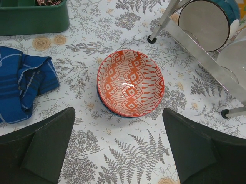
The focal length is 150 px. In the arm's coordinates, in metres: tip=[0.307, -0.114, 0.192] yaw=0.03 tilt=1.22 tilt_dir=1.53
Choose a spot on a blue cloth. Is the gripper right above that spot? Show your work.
Blue cloth: pixel (23, 88)
Spot straight below the gripper: (104, 129)
Gap right in the image ≈ -0.146 m
Gap up in the image ≈ 0.060 m
Image right, in the arm's axes = (cos(yaw), sin(yaw)) = (cos(0.03), sin(0.03)) = (1.000, 0.030)
Image up, in the arm's axes = (-sin(yaw), cos(yaw)) = (-0.030, 1.000)
Move = gap right · image right + gap up · image up = -0.146 · (1.000, 0.030) + 0.060 · (-0.030, 1.000) = (-0.148, 0.056) m
Goal = tip + move = (0.307, -0.114) + (-0.148, 0.056) = (0.159, -0.058) m
Distance to move = √((-0.148)² + 0.056²) = 0.158 m
Lined up (within 0.02 m)? 0.158 ≥ 0.02, so no
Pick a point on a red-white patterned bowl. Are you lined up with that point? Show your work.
Red-white patterned bowl: pixel (130, 82)
Spot straight below the gripper: (104, 129)
Gap right in the image ≈ 0.046 m
Gap up in the image ≈ 0.088 m
Image right, in the arm's axes = (cos(yaw), sin(yaw)) = (cos(0.03), sin(0.03)) = (1.000, 0.030)
Image up, in the arm's axes = (-sin(yaw), cos(yaw)) = (-0.030, 1.000)
Move = gap right · image right + gap up · image up = 0.046 · (1.000, 0.030) + 0.088 · (-0.030, 1.000) = (0.043, 0.089) m
Goal = tip + move = (0.307, -0.114) + (0.043, 0.089) = (0.350, -0.025) m
Distance to move = √(0.043² + 0.089²) = 0.099 m
Lined up (within 0.02 m)? 0.099 ≥ 0.02, so no
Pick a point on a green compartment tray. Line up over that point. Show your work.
Green compartment tray: pixel (34, 19)
Spot straight below the gripper: (104, 129)
Gap right in the image ≈ -0.153 m
Gap up in the image ≈ 0.206 m
Image right, in the arm's axes = (cos(yaw), sin(yaw)) = (cos(0.03), sin(0.03)) = (1.000, 0.030)
Image up, in the arm's axes = (-sin(yaw), cos(yaw)) = (-0.030, 1.000)
Move = gap right · image right + gap up · image up = -0.153 · (1.000, 0.030) + 0.206 · (-0.030, 1.000) = (-0.159, 0.201) m
Goal = tip + move = (0.307, -0.114) + (-0.159, 0.201) = (0.148, 0.087) m
Distance to move = √((-0.159)² + 0.201²) = 0.256 m
Lined up to begin with (within 0.02 m)? 0.256 ≥ 0.02, so no
